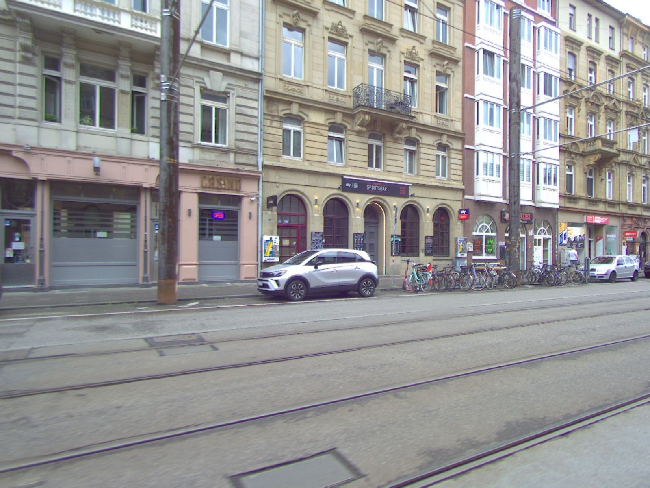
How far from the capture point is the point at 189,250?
601 inches

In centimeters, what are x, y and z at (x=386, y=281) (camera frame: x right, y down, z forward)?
(250, 144, 1604)

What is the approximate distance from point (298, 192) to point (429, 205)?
7452 millimetres

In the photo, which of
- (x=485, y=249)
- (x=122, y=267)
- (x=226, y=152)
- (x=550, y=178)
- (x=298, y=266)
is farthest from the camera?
(x=550, y=178)

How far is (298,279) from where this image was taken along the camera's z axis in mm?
12285

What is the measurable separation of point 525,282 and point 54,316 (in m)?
15.4

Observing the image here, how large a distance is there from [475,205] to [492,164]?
2.58 meters

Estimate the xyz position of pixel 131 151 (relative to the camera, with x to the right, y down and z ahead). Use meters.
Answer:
(-6.70, -3.07, 14.11)

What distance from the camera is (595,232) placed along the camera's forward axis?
96.6 ft

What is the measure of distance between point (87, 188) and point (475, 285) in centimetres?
1391

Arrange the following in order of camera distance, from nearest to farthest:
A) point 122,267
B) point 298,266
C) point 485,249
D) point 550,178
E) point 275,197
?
1. point 298,266
2. point 122,267
3. point 275,197
4. point 485,249
5. point 550,178

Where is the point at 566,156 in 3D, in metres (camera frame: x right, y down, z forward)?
(16.97, -5.90, 27.60)

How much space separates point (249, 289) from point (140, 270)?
4.33 meters

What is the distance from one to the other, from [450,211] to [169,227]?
1550 centimetres

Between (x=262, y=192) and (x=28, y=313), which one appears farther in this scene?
(x=262, y=192)

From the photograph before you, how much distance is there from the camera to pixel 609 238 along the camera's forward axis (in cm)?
3052

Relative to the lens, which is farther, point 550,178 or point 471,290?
point 550,178

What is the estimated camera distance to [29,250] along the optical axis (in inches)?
517

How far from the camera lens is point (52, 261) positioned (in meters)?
13.5

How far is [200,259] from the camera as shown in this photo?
15709mm

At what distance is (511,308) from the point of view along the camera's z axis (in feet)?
27.7

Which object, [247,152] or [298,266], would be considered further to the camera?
[247,152]

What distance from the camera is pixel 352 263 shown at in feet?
43.2
